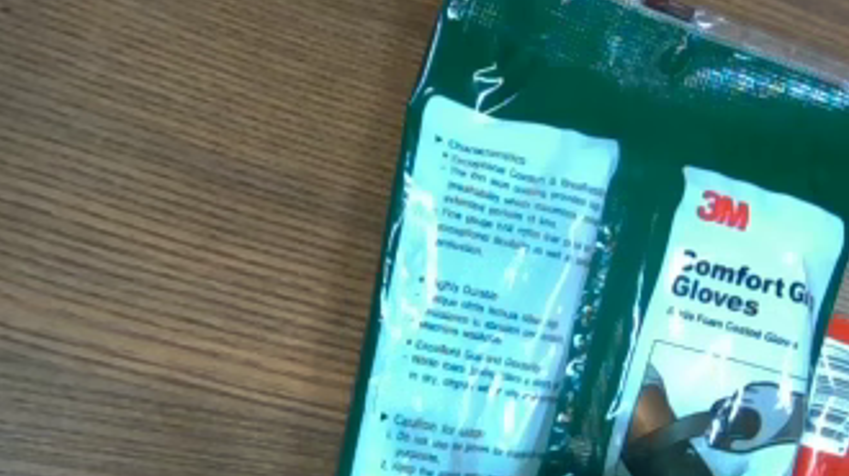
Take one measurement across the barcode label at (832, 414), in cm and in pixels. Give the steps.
True span ≈ 3.1 cm
Endpoints: (825, 452), (846, 346)
Span in the image = √((846 − 825)² + (452 − 346)²) = 108 px
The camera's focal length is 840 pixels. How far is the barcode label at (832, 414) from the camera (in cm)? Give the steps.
Depth = focal length × true span / span in the image = 840 × 3.1 / 108 = 24.1 cm
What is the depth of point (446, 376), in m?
0.198
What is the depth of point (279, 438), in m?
0.205
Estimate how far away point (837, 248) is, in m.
0.233
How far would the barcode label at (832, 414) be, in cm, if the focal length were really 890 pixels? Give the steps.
Depth = focal length × true span / span in the image = 890 × 3.1 / 108 = 25.5 cm
